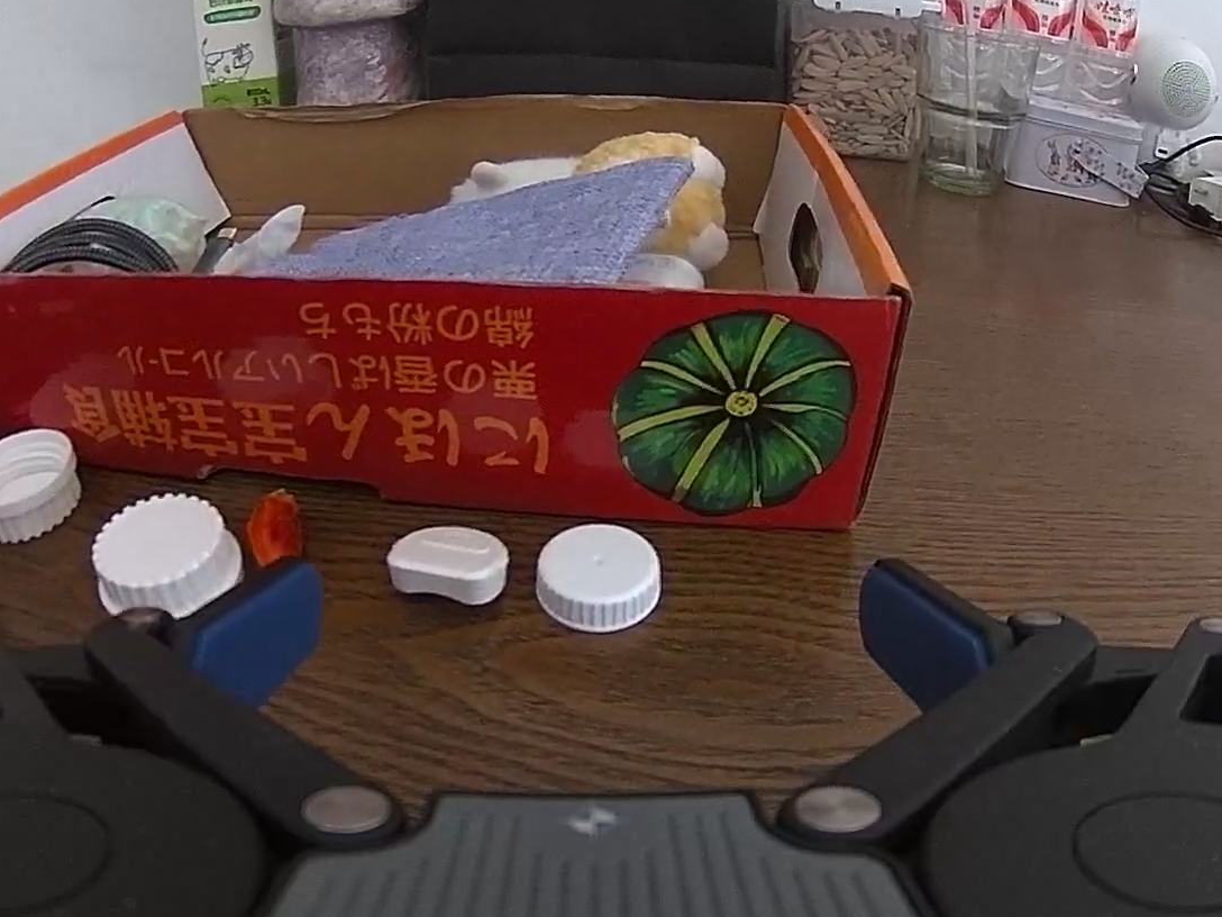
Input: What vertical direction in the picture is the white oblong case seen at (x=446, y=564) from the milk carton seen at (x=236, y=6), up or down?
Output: down
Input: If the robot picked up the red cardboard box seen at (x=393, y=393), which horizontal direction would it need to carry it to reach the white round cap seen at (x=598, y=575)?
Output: right
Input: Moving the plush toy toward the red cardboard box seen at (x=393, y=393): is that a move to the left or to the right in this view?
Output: left
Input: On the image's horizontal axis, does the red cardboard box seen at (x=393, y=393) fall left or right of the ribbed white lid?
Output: right
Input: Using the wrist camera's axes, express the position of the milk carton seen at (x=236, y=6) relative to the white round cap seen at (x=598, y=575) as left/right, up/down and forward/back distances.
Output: left 30.1 cm; up 35.1 cm; forward 41.2 cm
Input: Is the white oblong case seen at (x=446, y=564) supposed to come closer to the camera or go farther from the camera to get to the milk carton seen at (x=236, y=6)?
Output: farther
